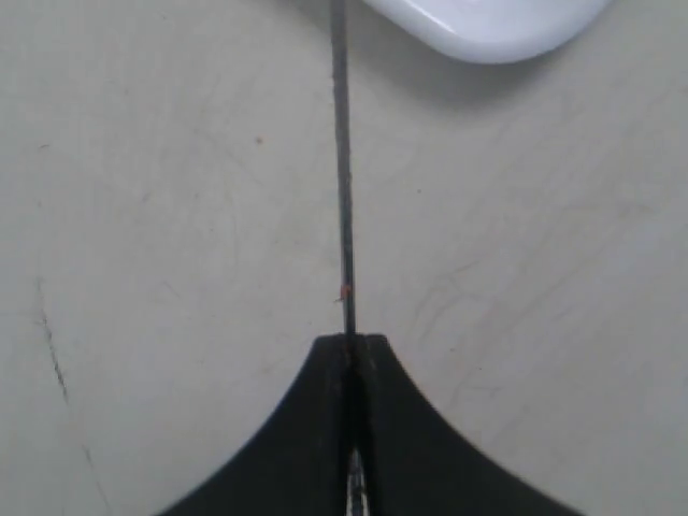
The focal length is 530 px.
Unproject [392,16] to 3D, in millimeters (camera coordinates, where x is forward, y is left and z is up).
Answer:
(150, -14, 61)

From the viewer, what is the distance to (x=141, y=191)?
0.666 ft

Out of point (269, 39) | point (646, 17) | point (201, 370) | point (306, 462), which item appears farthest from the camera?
point (201, 370)

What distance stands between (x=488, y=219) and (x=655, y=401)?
0.272 feet

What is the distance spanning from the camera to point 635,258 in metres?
0.16

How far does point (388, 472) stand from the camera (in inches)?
2.64

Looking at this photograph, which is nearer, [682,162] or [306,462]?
[306,462]

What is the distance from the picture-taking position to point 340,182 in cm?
18.1

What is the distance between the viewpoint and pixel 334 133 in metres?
0.17

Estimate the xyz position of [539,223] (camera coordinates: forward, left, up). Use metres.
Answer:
(0.167, -0.062, 0.003)

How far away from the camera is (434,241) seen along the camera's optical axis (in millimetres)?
179

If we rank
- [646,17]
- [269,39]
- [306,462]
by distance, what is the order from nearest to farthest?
[306,462] → [646,17] → [269,39]

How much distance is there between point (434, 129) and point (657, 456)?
13.7 cm

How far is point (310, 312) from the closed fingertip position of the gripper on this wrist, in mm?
84

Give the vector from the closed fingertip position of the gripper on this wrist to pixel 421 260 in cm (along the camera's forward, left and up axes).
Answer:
(6.3, -2.6, 2.3)

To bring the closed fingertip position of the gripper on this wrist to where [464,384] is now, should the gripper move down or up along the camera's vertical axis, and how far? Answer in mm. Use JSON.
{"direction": "down", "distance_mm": 23}

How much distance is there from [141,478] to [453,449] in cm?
24.0

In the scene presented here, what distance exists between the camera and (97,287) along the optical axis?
8.90 inches

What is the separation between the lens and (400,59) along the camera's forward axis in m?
0.16

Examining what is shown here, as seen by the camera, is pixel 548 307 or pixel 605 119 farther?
pixel 548 307

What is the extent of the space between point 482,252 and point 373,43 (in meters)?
0.07

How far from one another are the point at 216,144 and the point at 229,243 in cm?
3.8

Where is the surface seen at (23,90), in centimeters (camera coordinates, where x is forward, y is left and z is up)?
(20.1, 12.0, 5.4)

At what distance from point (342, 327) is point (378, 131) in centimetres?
7.6

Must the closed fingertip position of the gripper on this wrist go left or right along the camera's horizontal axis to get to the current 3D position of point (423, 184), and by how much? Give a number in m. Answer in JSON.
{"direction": "right", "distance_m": 0.025}

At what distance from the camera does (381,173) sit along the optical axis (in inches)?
6.91

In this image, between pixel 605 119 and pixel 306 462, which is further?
pixel 605 119
